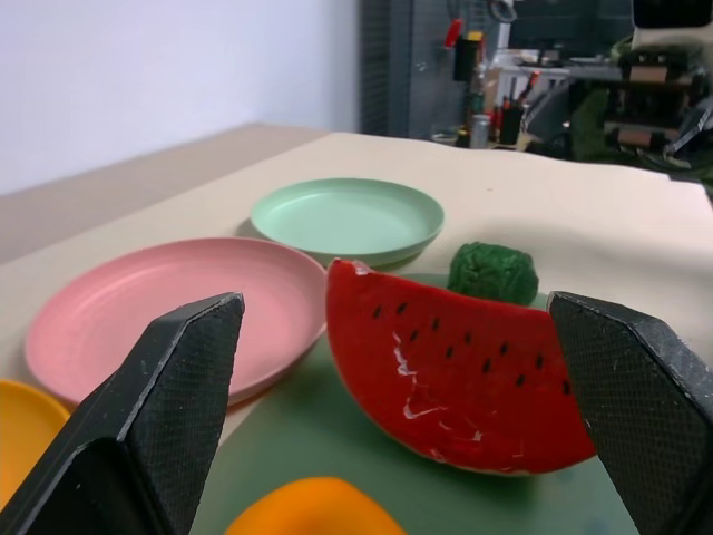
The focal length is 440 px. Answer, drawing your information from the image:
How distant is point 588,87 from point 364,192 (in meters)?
0.289

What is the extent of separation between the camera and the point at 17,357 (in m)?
0.270

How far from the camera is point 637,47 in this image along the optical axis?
24.3cm

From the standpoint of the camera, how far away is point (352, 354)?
0.210m

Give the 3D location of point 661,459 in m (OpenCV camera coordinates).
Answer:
(0.045, 0.028, 0.064)

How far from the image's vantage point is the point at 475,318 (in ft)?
0.613

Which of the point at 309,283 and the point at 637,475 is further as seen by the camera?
the point at 309,283

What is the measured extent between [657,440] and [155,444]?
7.4 centimetres

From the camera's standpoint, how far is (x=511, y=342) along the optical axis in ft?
0.591

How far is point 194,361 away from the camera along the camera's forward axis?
7.4 cm

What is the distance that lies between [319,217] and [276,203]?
1.98 inches

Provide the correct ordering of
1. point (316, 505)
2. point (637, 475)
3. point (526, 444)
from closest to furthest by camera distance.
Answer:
point (637, 475)
point (316, 505)
point (526, 444)

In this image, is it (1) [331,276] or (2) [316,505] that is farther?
(1) [331,276]

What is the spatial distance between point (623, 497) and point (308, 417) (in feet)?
0.594

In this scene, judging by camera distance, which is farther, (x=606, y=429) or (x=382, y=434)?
(x=382, y=434)

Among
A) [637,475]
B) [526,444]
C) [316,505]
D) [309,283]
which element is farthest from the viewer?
[309,283]

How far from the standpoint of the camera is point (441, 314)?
193mm

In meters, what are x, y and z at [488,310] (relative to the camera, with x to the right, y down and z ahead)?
(0.055, 0.017, 0.185)

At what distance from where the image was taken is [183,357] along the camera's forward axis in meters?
0.071

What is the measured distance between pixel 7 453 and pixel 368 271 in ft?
0.622

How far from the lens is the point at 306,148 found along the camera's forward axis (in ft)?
2.432

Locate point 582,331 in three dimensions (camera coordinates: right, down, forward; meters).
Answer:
(0.044, 0.012, 0.086)

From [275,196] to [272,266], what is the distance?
14.5 cm
